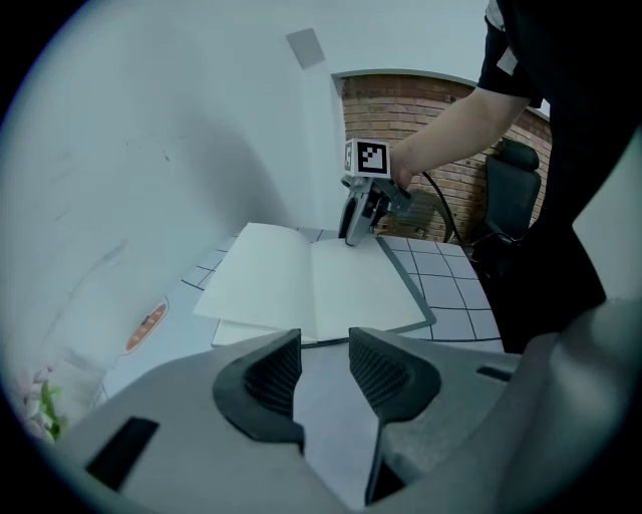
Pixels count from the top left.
<question>How far apart are the surface at [432, 339] and the book seen at [315, 281] in real space, point to point, in millimetres?</question>
<answer>189 mm</answer>
<question>Depth to the book seen at [315, 281], please. (Unit: millimetres)</question>
<answer>246 mm</answer>
<question>What's the depth of the surface at [185, 296] in this frame, in millimetres?</question>
<answer>238 mm</answer>
